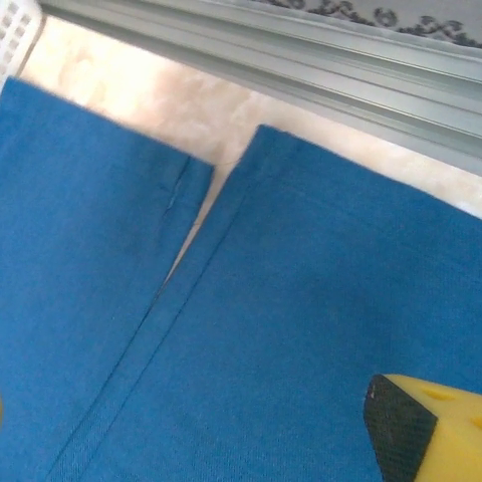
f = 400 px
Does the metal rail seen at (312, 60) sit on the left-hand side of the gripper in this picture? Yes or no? No.
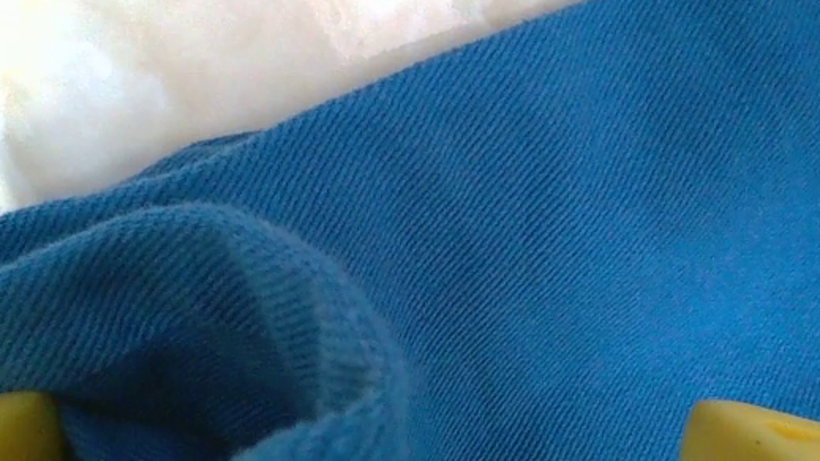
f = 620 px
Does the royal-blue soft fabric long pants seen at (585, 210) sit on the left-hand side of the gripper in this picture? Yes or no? No.
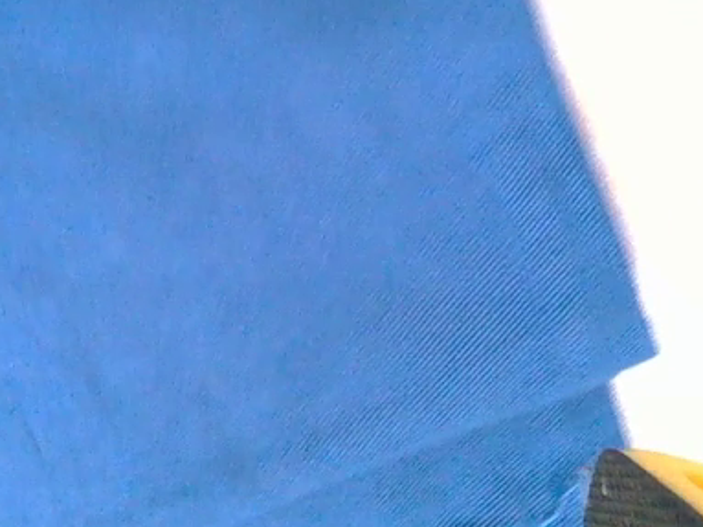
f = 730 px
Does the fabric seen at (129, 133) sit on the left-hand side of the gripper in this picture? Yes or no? Yes.
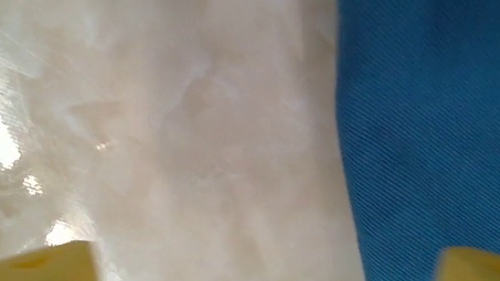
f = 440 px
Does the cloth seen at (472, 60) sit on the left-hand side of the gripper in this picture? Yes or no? No.
